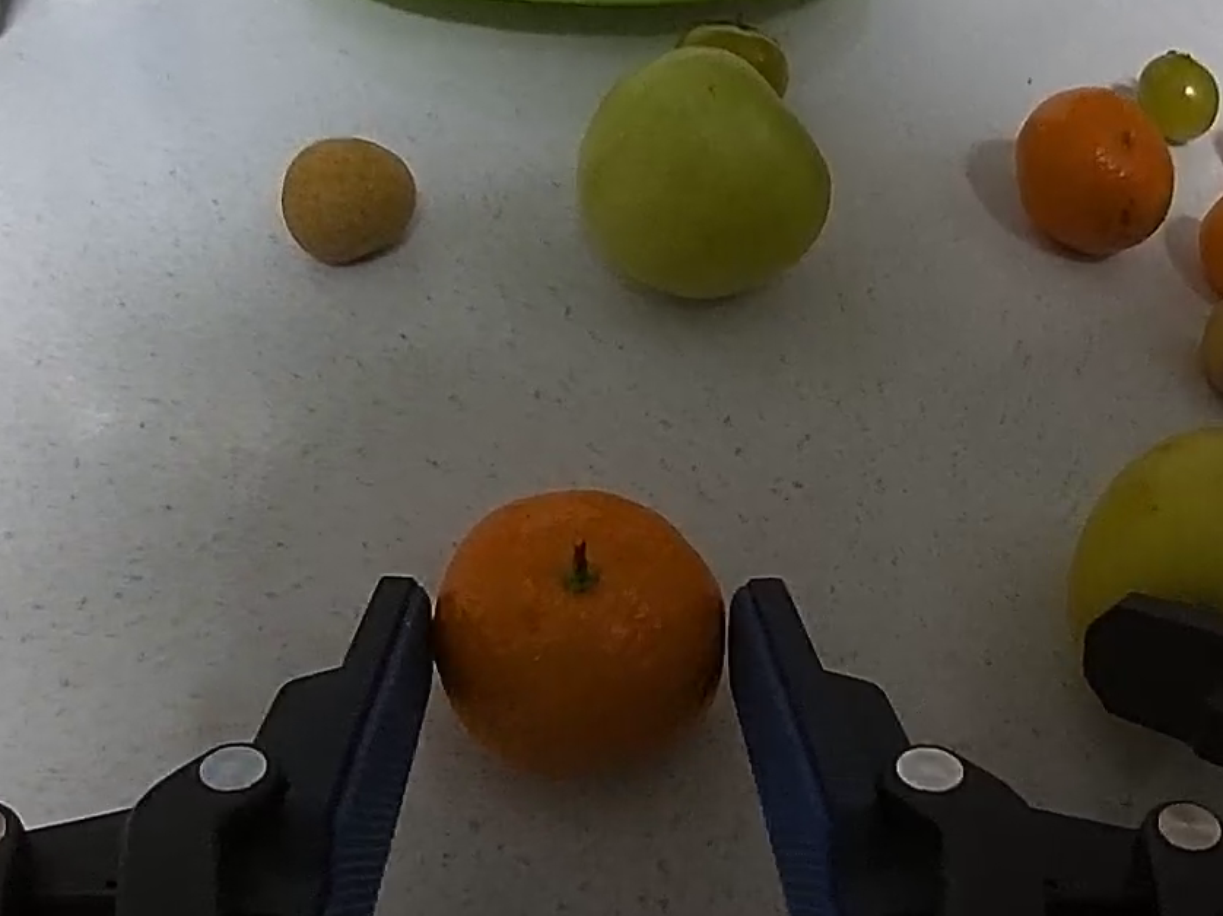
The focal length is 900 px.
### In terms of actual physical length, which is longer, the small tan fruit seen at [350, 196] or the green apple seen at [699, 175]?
the green apple

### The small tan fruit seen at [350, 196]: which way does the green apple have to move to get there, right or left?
left

